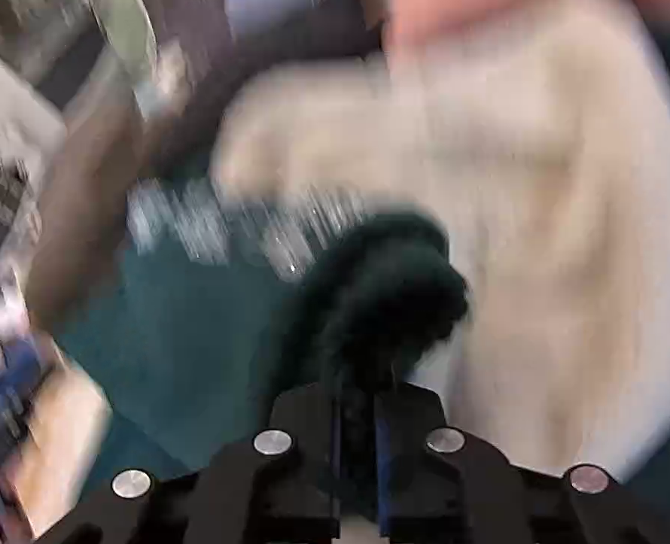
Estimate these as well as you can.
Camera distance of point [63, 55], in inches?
Point [63, 55] is at a depth of 97.9in.

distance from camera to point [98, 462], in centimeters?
Point [98, 462] appears at a camera distance of 30.0cm.

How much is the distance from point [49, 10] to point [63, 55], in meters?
The segment joining point [49, 10] and point [63, 55] has a length of 0.848m.

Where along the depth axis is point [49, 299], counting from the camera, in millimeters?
Point [49, 299] appears at a camera distance of 414mm.

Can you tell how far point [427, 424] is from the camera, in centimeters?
The camera sees point [427, 424] at a depth of 9.4cm.

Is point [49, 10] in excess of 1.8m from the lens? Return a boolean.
True

